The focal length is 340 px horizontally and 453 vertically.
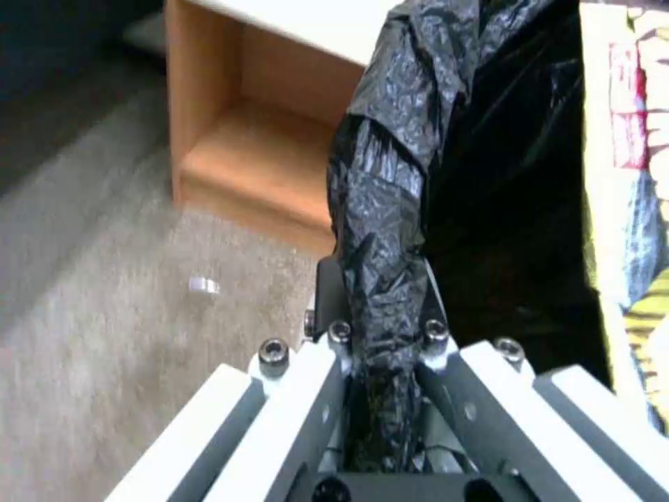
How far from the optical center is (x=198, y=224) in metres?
0.61

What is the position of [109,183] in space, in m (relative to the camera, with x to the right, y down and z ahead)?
(-0.404, -0.092, 0.610)

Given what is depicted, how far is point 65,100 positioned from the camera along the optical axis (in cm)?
72.1

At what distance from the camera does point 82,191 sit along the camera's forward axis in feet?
1.91

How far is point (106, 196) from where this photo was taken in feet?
1.94

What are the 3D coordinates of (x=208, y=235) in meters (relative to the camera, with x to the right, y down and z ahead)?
(-0.221, -0.021, 0.602)

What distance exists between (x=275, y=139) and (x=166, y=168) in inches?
8.71

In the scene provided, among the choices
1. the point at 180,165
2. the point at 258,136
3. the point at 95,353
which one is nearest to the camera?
the point at 95,353

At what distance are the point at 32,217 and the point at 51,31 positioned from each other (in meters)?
0.23

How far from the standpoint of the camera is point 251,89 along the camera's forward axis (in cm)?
81.3

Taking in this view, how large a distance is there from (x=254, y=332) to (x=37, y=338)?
0.877ft

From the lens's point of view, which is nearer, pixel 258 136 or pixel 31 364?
pixel 31 364

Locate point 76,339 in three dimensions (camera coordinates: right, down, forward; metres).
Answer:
(-0.329, 0.085, 0.433)

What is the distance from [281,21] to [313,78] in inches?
13.41

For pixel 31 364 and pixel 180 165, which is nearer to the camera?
pixel 31 364

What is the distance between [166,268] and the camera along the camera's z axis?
53.5 cm

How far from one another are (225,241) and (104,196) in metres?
0.22

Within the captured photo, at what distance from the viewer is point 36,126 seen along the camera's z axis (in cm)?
64.7

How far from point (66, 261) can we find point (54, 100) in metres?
0.38

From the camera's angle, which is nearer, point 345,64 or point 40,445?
point 40,445

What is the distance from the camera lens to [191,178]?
0.60 m

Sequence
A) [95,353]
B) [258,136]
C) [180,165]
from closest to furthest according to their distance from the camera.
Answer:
[95,353] < [180,165] < [258,136]

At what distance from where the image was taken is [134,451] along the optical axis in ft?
1.24
